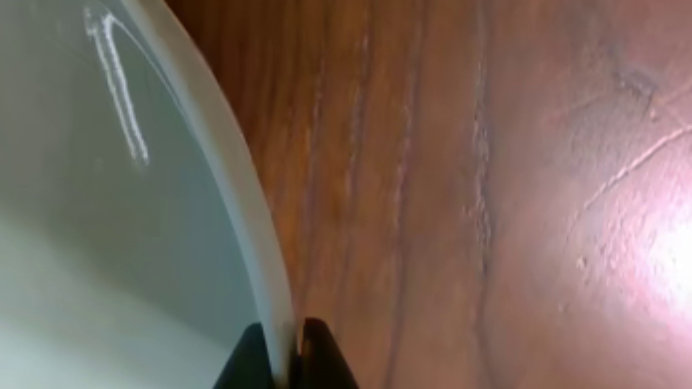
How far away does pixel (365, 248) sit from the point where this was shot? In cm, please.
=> Approximately 14.9 cm.
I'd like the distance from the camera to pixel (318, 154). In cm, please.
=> Somewhere near 14.2 cm.
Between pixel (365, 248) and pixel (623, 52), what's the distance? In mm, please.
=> Roughly 66 mm.
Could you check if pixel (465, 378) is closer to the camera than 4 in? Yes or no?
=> no
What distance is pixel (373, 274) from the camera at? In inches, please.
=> 5.9 in, roughly.
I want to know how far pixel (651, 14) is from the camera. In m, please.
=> Somewhere near 0.126 m.
